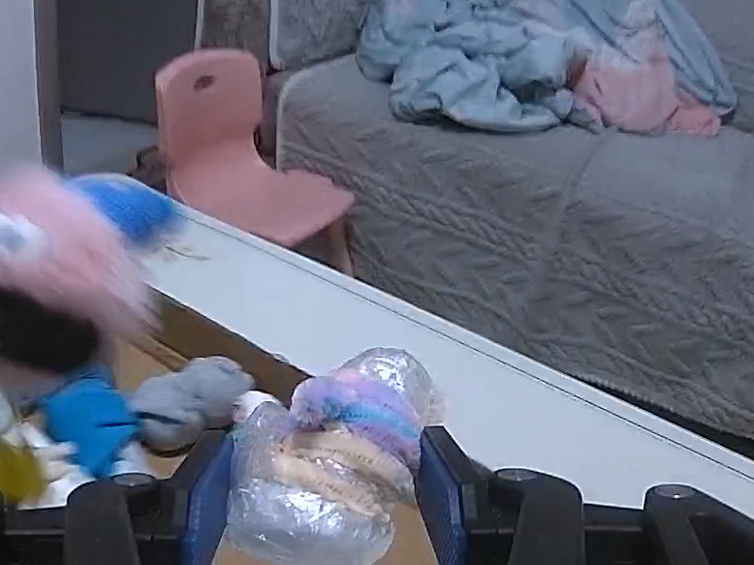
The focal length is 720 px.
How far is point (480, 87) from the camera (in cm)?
119.7
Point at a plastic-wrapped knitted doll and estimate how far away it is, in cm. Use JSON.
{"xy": [328, 474], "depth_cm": 12.9}
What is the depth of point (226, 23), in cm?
139.1
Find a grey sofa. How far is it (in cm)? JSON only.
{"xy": [617, 219], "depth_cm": 105.5}
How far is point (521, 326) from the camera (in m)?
1.221
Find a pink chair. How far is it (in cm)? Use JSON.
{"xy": [231, 144], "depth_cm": 133.0}
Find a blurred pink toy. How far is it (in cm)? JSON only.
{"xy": [54, 250], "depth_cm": 17.6}
